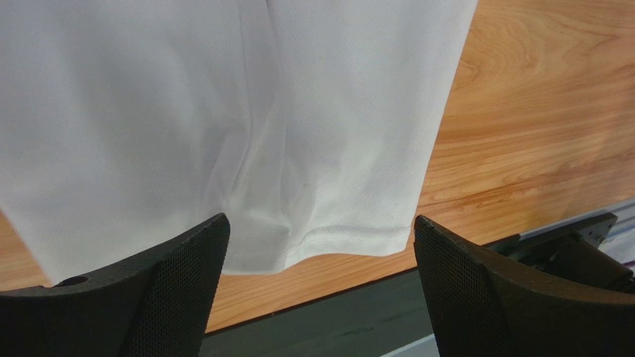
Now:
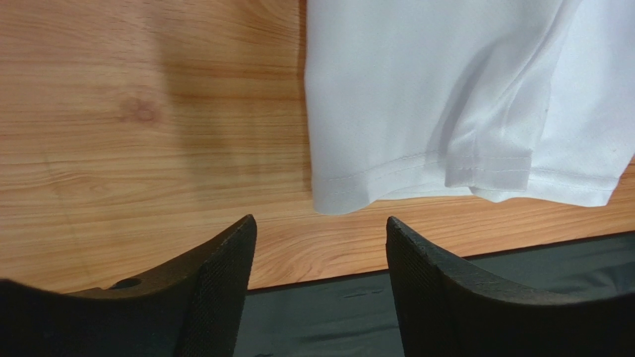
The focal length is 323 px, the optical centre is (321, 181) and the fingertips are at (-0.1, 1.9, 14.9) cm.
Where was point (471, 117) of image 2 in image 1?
[221, 200]
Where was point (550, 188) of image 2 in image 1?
[347, 243]
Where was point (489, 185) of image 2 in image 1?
[238, 269]
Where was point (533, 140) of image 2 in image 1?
[283, 218]
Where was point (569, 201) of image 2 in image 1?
[366, 253]
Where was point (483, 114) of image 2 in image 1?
[230, 198]
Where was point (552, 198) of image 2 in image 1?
[351, 251]
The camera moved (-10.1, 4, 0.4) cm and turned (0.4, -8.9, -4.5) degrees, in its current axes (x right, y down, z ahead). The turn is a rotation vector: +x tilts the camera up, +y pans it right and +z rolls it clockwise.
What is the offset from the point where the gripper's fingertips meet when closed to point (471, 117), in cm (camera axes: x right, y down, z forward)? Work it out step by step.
Match in image 1: (221, 200)
Lens distortion: small
Without the rotation = (221, 200) rotated by (-0.4, 8.9, 4.5) degrees = (273, 196)
Shift in x = 273 - 471 = -198 px
Pixels from centre = 273 - 321 = -48 px
Depth = (focal length · move right - pixels from centre · move ahead) / shift = (323 · (-10.1) - (-48) · 0.4) / (-198) = (-3262.3 - (-19.2)) / (-198) = -3243.1 / (-198) = 16.4 cm
Right of the camera = (x - centre x) · depth / focal length = (471 - 321) · 16.4 / 323 = 7.6 cm
Down from the camera = (y - centre y) · depth / focal length = (117 - 181) · 16.4 / 323 = -3.2 cm
From the fingertips = (right, down, depth) - fingertips = (7.6, -3.2, 16.4) - (-0.1, 1.9, 14.9) = (7.7, -5.1, 1.5) cm
Between the fingers? no
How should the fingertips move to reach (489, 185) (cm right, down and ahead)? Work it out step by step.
Match in image 1: (238, 269)
Lens distortion: small
Without the rotation = (238, 269) rotated by (-0.4, 8.9, 4.5) degrees = (283, 264)
Shift in x = 283 - 489 = -206 px
Pixels from centre = 283 - 321 = -38 px
Depth = (focal length · move right - pixels from centre · move ahead) / shift = (323 · (-10.1) - (-38) · 0.4) / (-206) = (-3262.3 - (-15.2)) / (-206) = -3247.1 / (-206) = 15.8 cm
Right of the camera = (x - centre x) · depth / focal length = (489 - 321) · 15.8 / 323 = 8.2 cm
Down from the camera = (y - centre y) · depth / focal length = (185 - 181) · 15.8 / 323 = 0.2 cm
From the fingertips = (right, down, depth) - fingertips = (8.2, 0.2, 15.8) - (-0.1, 1.9, 14.9) = (8.3, -1.7, 0.9) cm
Between the fingers? no
